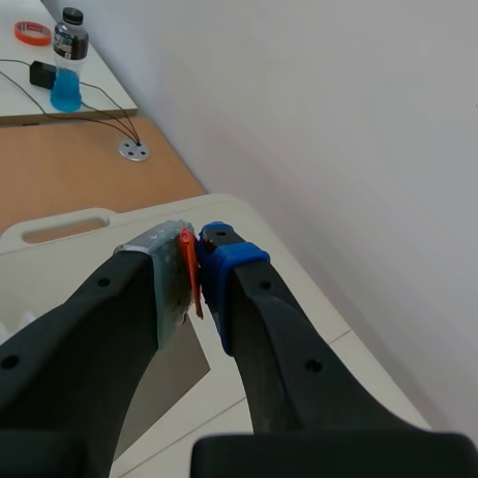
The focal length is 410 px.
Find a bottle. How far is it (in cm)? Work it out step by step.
Pixel: (71, 38)
Endpoints: (67, 111), (72, 8)
Size in the image = √((72 − 67)² + (111 − 8)²) = 103 px
Actual size ≈ 22.6 cm
Depth = focal length × actual size / size in the image = 410 × 22.6 / 103 = 90.0 cm
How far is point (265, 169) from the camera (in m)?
0.786
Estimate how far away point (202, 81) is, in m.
0.864
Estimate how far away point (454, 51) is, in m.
0.489
